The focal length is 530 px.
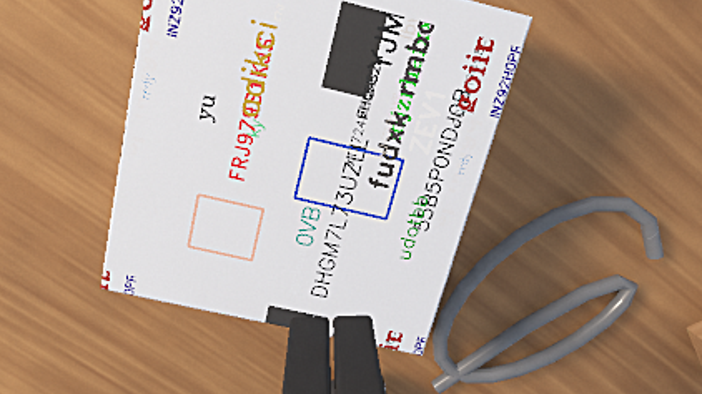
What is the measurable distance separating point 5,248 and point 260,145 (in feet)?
0.449

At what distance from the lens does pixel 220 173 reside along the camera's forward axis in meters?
0.170

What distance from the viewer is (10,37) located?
198 millimetres

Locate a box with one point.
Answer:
[301,137]

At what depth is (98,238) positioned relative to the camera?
0.223 metres

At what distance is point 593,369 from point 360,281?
0.143 m

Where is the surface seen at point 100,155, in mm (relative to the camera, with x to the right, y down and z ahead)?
(-104, -17, 213)

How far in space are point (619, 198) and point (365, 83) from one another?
5.16 inches

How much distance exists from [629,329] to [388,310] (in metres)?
0.134

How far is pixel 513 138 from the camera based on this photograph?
0.730 ft

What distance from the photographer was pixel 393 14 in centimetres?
16.0

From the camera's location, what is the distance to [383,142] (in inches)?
6.72

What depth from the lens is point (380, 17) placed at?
0.160 meters

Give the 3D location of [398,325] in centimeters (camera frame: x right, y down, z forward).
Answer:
(1.7, 4.5, 18.9)

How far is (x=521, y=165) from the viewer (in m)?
0.226
